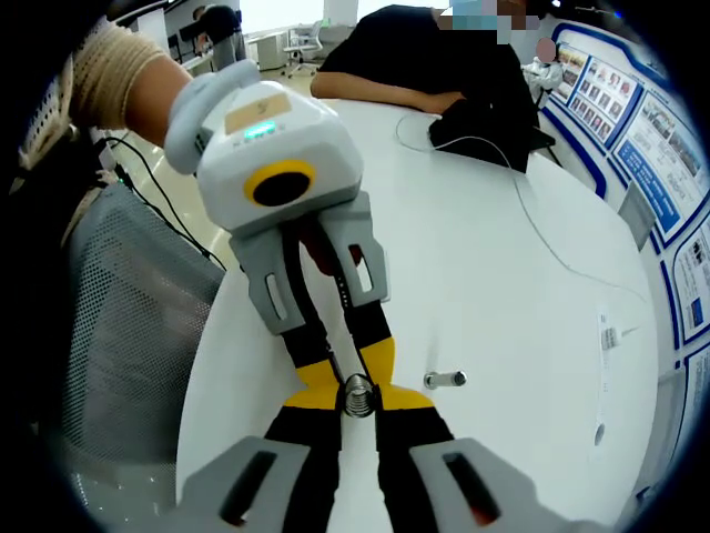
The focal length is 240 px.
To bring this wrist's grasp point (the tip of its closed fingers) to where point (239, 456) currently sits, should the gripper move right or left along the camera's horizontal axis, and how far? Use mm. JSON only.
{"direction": "left", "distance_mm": 38}

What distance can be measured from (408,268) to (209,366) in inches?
9.29

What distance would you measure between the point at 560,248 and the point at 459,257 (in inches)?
9.30

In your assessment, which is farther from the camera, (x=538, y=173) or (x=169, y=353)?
(x=538, y=173)

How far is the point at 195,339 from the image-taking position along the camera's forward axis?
0.722ft

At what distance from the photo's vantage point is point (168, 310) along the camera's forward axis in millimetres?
187

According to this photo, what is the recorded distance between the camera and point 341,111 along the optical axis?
411 mm

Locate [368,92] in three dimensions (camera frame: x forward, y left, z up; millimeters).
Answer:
(426, -21, 422)

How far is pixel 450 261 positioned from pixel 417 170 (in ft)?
0.535

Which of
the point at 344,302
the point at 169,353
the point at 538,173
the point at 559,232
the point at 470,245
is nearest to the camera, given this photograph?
the point at 344,302

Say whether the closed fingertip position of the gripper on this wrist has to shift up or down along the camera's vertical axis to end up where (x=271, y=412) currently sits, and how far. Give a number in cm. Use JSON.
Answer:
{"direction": "down", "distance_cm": 6.3}

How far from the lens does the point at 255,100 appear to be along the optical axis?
2.52 inches

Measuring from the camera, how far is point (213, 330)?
0.203 m

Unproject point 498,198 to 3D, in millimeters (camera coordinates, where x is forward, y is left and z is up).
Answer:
(327, -231, 127)

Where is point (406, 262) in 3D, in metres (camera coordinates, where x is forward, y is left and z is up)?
(0.254, -0.052, 0.013)

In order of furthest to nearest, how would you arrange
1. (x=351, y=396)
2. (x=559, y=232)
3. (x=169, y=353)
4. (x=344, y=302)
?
(x=559, y=232)
(x=169, y=353)
(x=344, y=302)
(x=351, y=396)

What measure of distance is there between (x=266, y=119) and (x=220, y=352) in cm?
21.3

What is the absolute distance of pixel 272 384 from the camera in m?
0.187

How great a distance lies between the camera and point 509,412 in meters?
0.184

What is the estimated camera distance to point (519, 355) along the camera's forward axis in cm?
21.4

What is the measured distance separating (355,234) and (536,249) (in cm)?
31.9

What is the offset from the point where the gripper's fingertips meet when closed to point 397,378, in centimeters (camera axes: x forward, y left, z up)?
(7.3, -3.1, -3.4)

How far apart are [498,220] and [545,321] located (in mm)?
163

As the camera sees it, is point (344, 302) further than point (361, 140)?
No

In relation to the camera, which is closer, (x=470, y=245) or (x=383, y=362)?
(x=383, y=362)

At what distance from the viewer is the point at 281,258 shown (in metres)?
0.124

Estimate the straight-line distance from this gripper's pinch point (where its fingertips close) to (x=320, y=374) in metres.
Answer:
0.027
